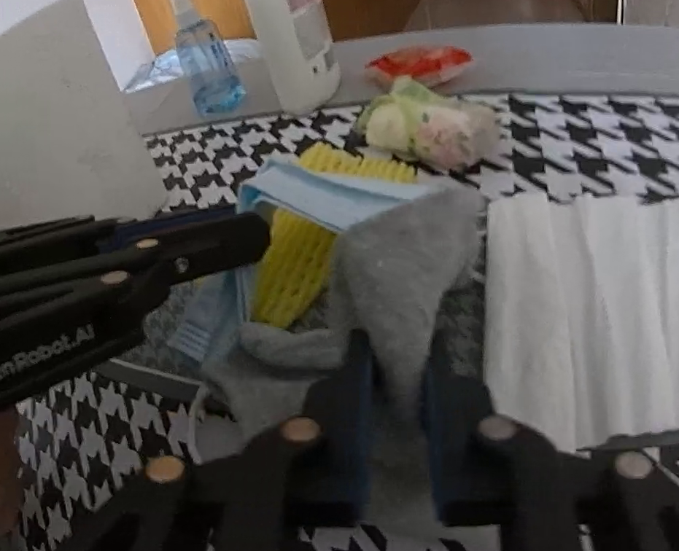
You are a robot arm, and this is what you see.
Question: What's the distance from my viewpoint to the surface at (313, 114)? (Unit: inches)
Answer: 13.1 inches

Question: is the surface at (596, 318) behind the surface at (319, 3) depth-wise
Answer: no

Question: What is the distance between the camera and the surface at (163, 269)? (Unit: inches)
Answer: 4.9 inches

